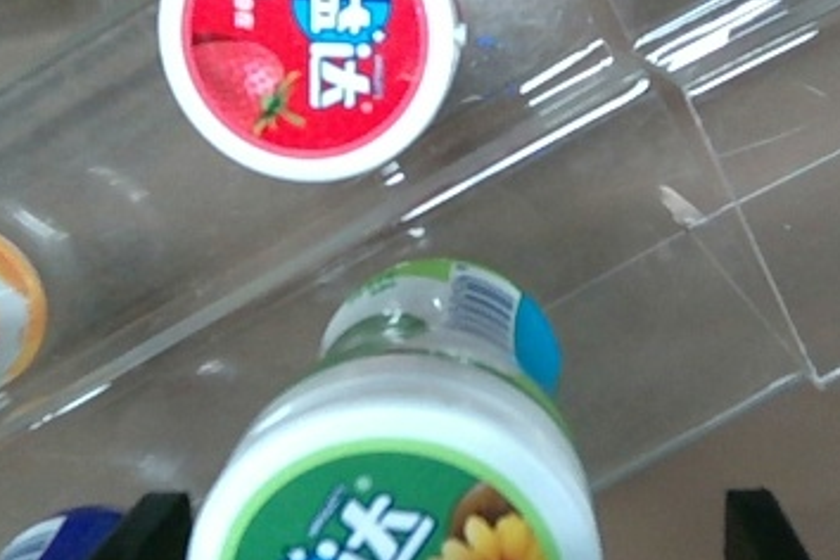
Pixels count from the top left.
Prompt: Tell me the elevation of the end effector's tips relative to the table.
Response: 197 millimeters

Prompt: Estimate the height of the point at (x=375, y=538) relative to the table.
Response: 233 millimeters

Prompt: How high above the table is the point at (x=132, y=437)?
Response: 131 millimeters

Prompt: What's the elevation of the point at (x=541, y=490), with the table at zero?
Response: 231 millimeters

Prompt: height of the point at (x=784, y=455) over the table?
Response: 0 millimeters

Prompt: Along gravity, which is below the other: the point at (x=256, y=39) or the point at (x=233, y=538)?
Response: the point at (x=256, y=39)

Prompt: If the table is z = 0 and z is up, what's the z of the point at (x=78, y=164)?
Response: 0 millimeters

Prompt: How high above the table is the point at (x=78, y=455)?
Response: 137 millimeters

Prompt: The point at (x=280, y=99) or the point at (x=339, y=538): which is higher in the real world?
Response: the point at (x=339, y=538)

